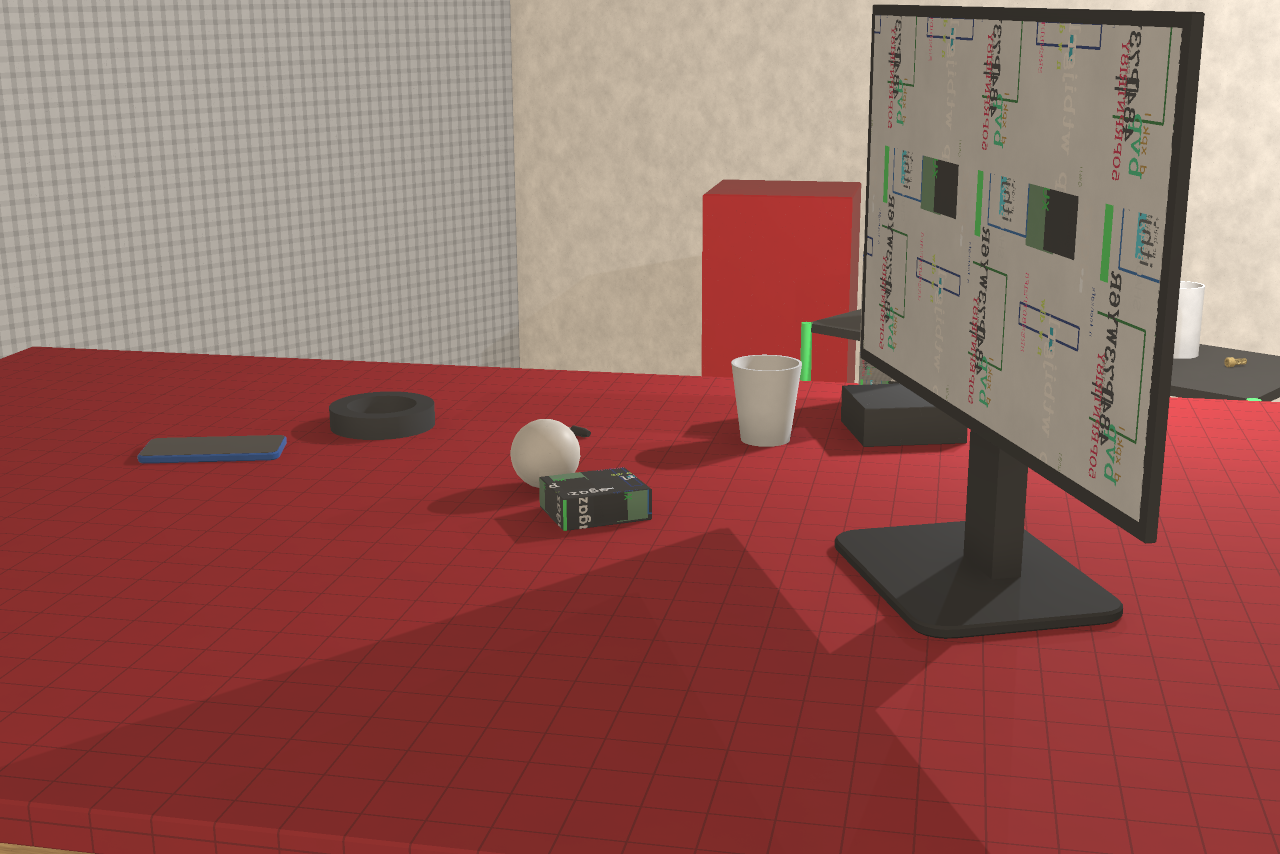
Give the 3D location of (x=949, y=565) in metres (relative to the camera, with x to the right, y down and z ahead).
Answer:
(0.251, 0.112, 1.254)

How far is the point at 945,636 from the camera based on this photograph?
113.5 centimetres

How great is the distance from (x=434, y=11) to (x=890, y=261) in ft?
12.835

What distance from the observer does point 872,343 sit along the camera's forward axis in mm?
1426

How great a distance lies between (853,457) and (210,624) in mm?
690

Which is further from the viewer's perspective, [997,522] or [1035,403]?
[997,522]

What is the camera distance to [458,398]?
1813 millimetres

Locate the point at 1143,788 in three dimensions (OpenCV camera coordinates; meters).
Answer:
(0.301, 0.216, 0.924)

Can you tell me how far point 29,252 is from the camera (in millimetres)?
4142

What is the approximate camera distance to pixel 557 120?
16.974 ft

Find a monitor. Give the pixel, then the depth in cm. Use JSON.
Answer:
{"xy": [1025, 285], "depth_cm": 111.1}

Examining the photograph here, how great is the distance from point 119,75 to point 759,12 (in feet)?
5.960

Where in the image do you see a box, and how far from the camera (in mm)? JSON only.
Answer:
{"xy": [896, 417], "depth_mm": 1607}

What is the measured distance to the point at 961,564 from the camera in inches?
49.44

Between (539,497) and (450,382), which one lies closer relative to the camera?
(539,497)

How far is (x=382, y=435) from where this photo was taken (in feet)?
5.402

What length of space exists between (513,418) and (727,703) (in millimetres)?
746

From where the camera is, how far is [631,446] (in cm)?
161.9

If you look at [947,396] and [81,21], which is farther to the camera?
[81,21]
